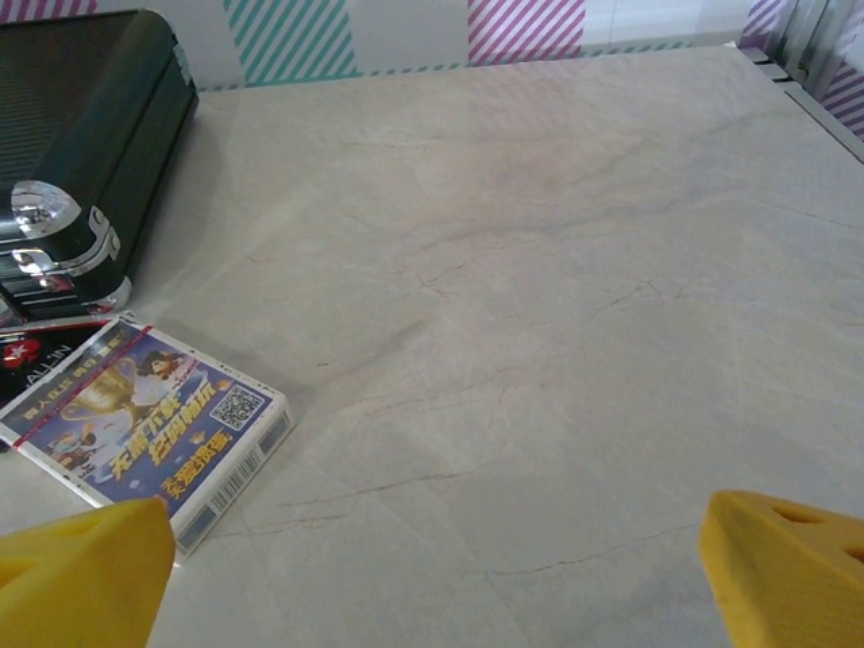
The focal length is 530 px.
Suppose the image is mirrored so that its top and bottom trade places. Is the card pack then on the right or left side?
Left.
If the gripper closed right now aiming at the card pack, on which side of the card pack, from the camera's view, would the gripper close, right or left?
Right.
To move the case at pixel column 83, row 135 farther from the middle of the picture, which way would it have to go, right or left?
Left.
Is it true that the part of the case at pixel column 83, row 135 is anywhere but the left half of the image?
No.
